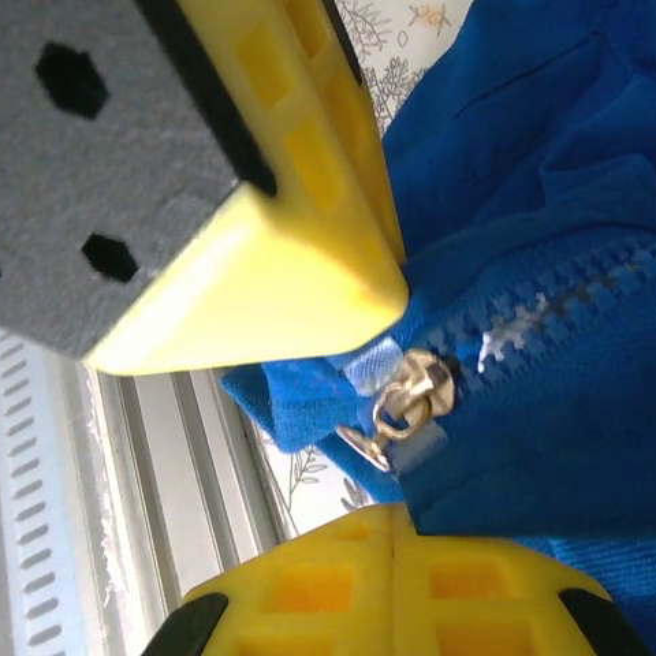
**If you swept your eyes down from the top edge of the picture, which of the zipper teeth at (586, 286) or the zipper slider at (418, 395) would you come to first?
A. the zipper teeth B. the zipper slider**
A

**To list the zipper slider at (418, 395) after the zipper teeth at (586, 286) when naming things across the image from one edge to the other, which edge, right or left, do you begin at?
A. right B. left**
A

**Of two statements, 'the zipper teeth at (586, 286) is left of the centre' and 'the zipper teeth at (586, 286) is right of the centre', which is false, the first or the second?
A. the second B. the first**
B

